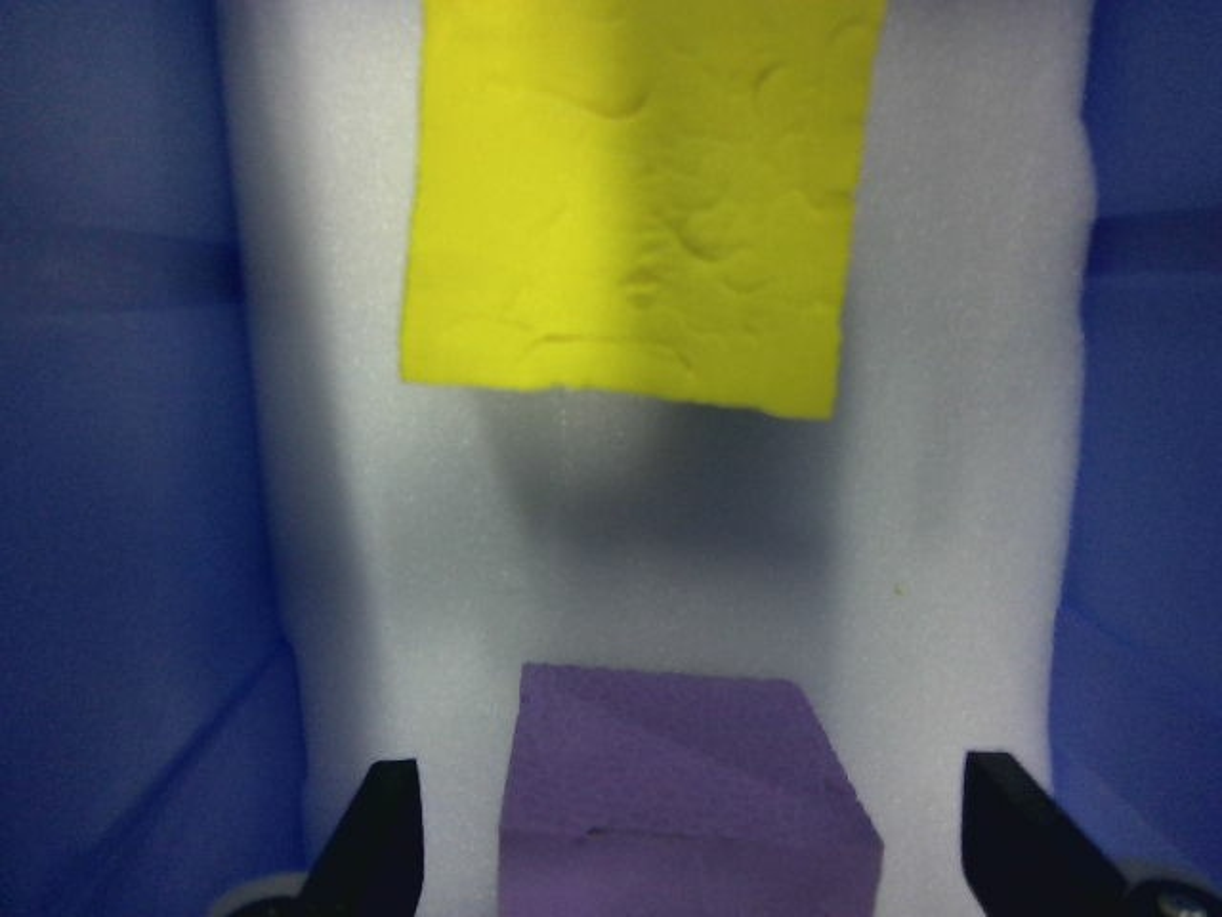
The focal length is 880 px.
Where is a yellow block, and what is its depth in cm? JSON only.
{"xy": [640, 201], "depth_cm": 11.7}
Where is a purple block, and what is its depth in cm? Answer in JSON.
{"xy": [678, 784], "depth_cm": 15.0}
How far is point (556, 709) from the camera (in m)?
0.173
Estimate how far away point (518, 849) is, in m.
0.135
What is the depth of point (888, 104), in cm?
17.4
